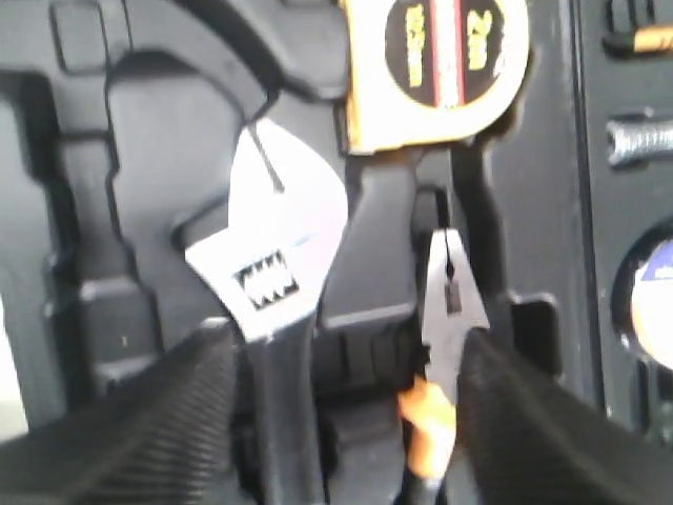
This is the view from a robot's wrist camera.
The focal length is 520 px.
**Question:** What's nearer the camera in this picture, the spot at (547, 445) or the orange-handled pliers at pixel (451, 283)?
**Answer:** spot at (547, 445)

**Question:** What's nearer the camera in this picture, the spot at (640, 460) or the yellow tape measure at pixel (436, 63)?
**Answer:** spot at (640, 460)

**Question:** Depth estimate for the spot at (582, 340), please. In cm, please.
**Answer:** 18.6

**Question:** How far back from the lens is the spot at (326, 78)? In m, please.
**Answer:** 0.165

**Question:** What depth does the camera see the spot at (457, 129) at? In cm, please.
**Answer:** 17.5

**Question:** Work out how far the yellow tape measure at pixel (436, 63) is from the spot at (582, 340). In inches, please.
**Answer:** 4.3

